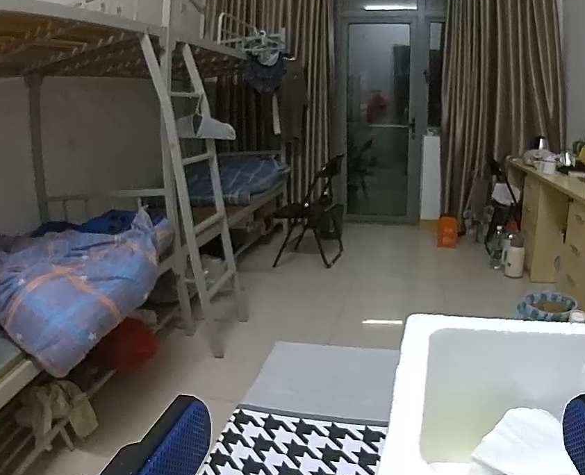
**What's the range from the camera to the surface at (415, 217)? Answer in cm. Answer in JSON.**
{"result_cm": 389.9}

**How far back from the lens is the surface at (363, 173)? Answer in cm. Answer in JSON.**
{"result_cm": 401.4}

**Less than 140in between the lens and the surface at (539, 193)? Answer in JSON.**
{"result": true}

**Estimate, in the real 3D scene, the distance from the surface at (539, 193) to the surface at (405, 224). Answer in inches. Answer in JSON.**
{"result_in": 66.5}

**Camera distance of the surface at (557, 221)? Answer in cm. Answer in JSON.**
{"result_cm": 228.5}

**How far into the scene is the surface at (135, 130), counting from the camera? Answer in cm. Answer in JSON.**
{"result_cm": 313.0}

